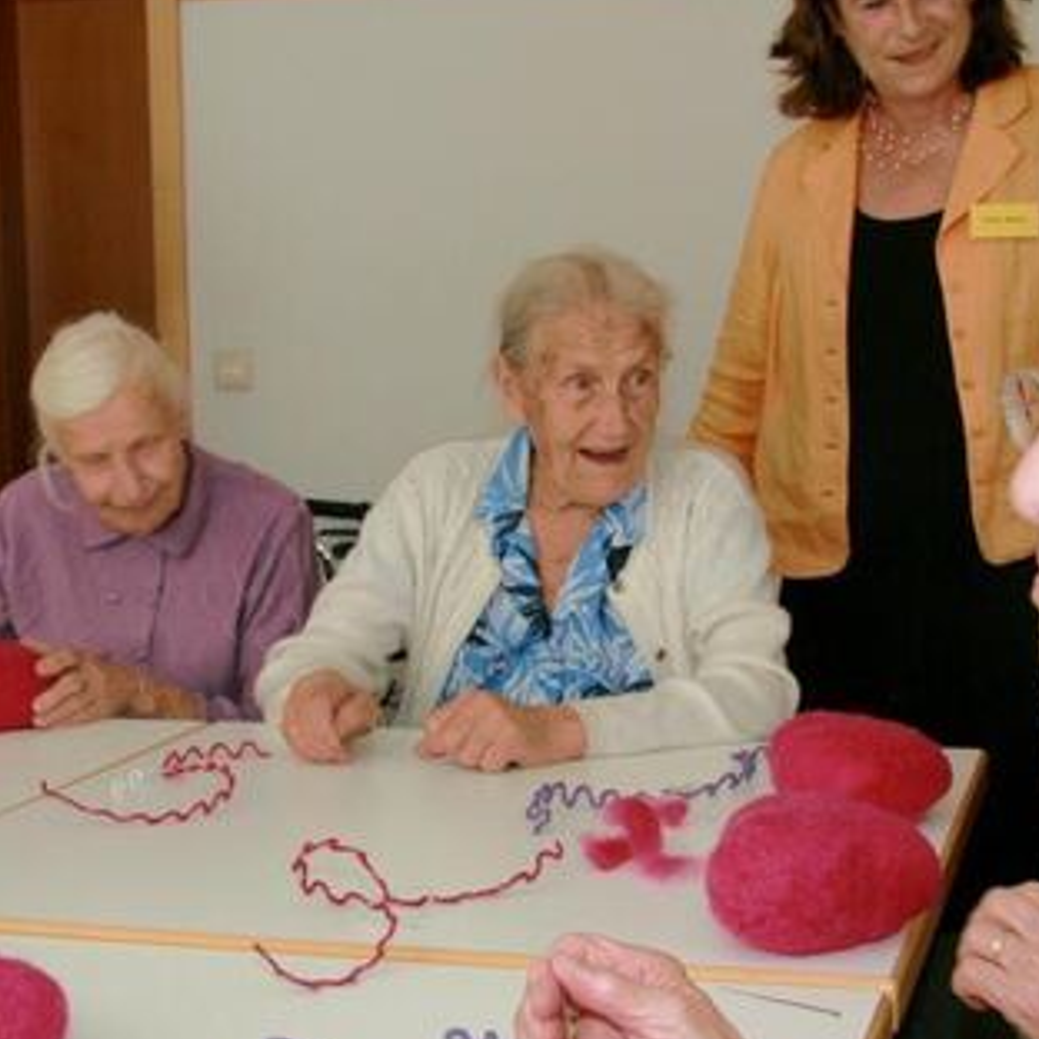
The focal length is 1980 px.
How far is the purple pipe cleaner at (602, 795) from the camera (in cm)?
211.5
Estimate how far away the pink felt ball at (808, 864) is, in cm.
156.7
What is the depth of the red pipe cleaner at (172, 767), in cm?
226.4
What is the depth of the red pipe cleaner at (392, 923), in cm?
174.2
